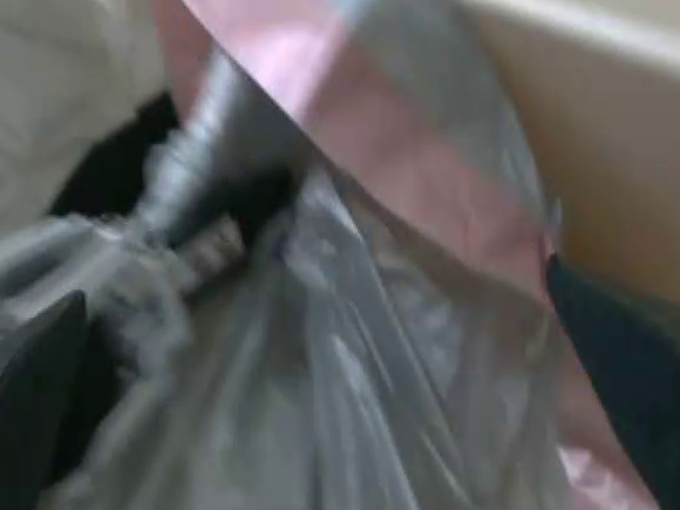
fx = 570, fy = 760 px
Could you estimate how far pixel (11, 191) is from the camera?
400 millimetres

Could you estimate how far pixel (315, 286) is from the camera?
205 millimetres

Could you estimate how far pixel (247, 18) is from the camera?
174 millimetres

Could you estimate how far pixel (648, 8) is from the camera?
320 millimetres

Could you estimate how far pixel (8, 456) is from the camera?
86 millimetres

